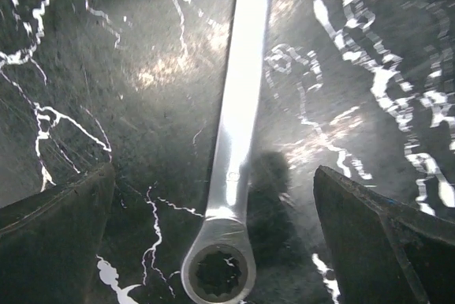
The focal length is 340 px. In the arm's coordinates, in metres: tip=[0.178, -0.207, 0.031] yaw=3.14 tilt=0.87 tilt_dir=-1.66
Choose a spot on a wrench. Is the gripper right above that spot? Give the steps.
Wrench: pixel (222, 240)
Spot straight below the gripper: (209, 168)
Offset right in the picture ≈ 0.006 m
Offset up in the picture ≈ -0.033 m
Picture right, in the arm's axes = (cos(yaw), sin(yaw)) = (cos(3.14), sin(3.14)) = (-1.000, 0.002)
Picture up, in the arm's axes = (-sin(yaw), cos(yaw)) = (-0.002, -1.000)
Move = offset right * picture right + offset up * picture up = 0.006 * (-1.000, 0.002) + (-0.033) * (-0.002, -1.000) = (-0.006, 0.033) m
New position = tip + move = (0.178, -0.207) + (-0.006, 0.033) = (0.172, -0.174) m
Length of the move = sqrt((-0.006)^2 + 0.033^2) = 0.034 m
Lined up (within 0.02 m)? 0.034 >= 0.02, so no
